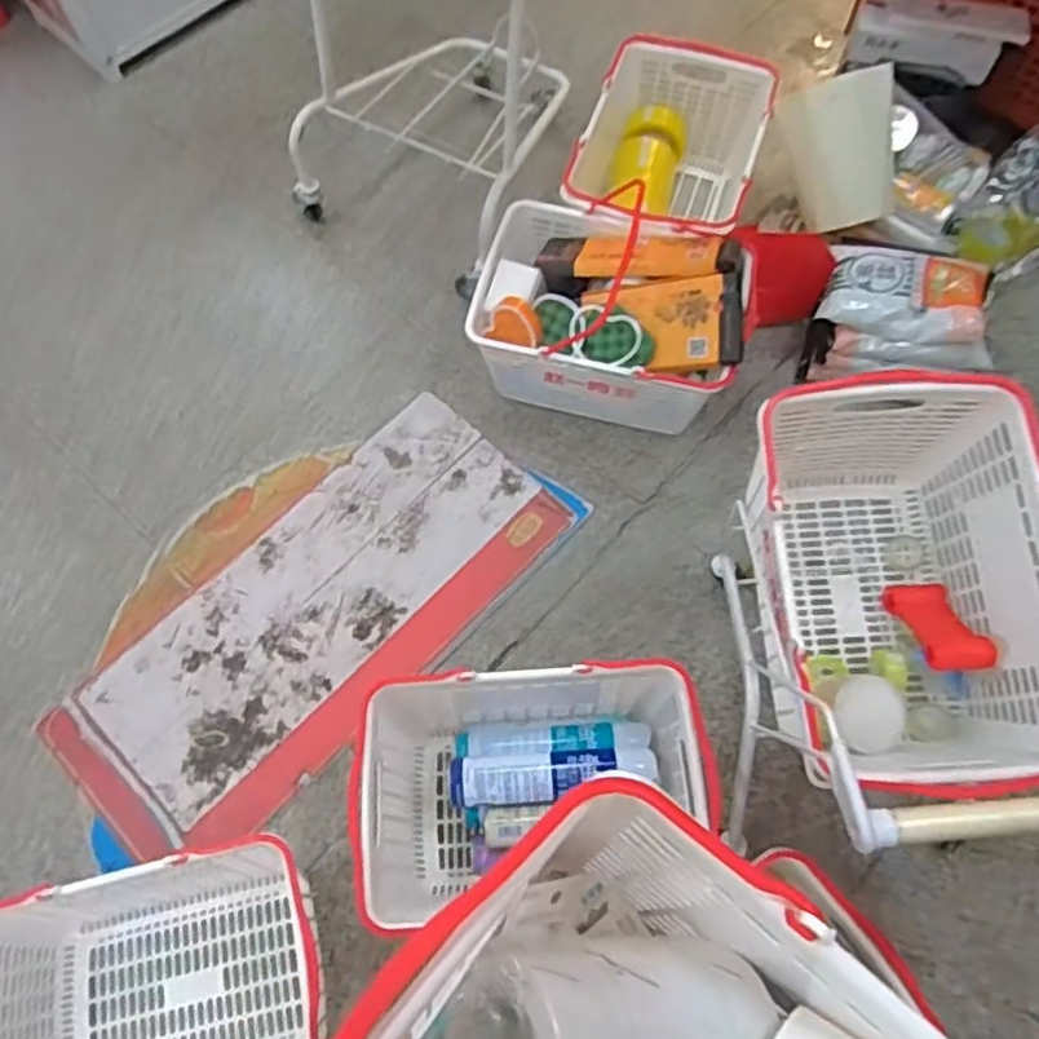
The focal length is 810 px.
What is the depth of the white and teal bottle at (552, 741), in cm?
118.3
